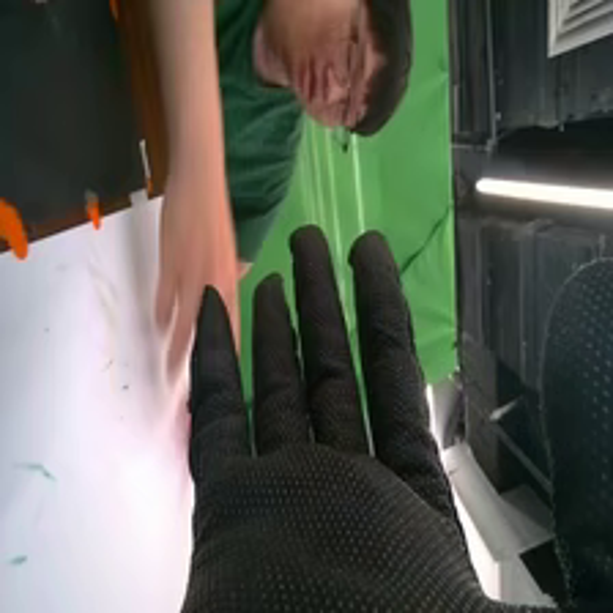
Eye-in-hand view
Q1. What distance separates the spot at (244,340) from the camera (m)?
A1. Roughly 1.431m from the viewpoint.

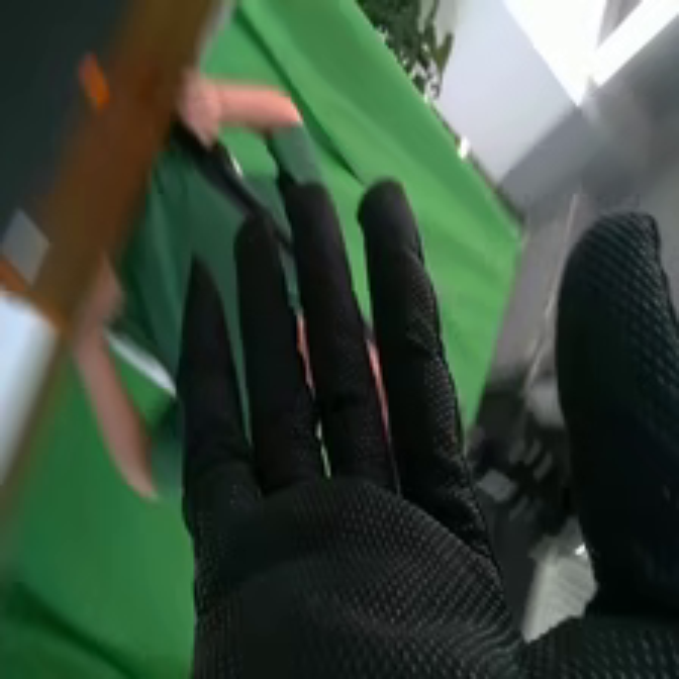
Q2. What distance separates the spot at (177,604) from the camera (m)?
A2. Roughly 1.178m from the viewpoint.

